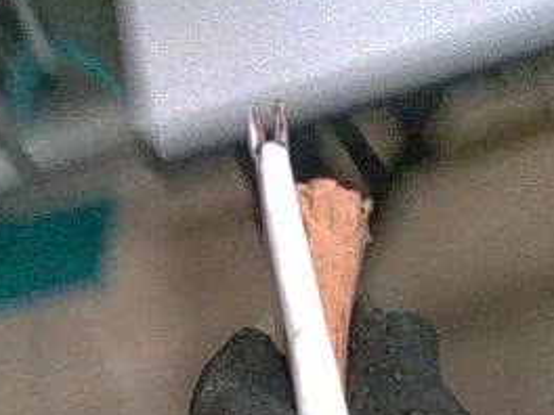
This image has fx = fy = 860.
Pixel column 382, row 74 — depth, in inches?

13.8 inches

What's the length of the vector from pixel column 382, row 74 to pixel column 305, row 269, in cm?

27.1 centimetres

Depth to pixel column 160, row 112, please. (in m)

0.370 metres

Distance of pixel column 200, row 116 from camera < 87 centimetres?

Yes

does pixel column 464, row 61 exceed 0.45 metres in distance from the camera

No

